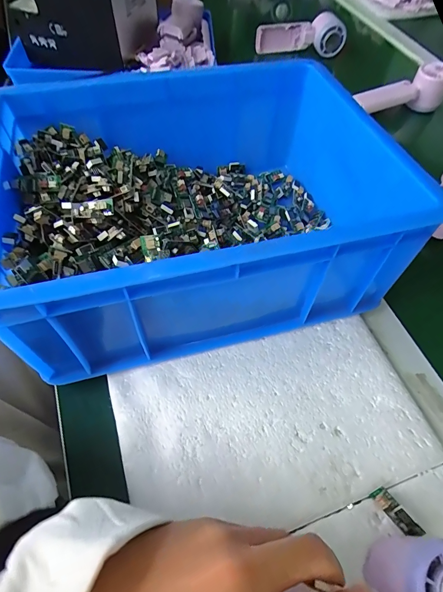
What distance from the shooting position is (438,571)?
0.190 meters

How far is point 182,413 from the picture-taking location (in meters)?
0.284

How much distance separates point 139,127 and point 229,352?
268 mm

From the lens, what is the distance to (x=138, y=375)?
0.992 feet

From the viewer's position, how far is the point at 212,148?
1.458 ft

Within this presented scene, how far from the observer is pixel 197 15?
58.6 cm

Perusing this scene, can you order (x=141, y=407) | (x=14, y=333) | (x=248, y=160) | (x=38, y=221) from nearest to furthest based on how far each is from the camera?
(x=14, y=333), (x=38, y=221), (x=141, y=407), (x=248, y=160)

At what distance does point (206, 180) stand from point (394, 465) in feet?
1.140

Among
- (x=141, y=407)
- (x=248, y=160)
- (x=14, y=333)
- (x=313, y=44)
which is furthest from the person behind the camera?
(x=313, y=44)

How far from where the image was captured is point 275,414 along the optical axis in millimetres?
287

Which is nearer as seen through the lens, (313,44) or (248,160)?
(248,160)

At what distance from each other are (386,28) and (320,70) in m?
0.582

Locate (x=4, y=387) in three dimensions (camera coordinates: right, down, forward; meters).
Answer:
(-0.209, 0.088, 0.325)

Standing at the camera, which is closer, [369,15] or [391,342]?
[391,342]

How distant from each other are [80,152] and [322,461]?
0.342m

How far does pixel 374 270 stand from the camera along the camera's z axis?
10.99 inches

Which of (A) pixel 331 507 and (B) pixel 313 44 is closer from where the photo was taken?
(A) pixel 331 507

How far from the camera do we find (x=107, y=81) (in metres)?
0.337

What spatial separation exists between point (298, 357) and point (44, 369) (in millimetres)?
221

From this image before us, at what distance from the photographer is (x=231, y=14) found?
3.959ft

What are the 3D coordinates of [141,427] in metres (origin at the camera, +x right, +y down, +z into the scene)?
(-0.066, 0.109, 0.278)

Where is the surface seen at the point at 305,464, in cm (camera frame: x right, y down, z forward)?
(6.7, 13.4, 26.6)

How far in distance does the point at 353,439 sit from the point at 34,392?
11.88 inches
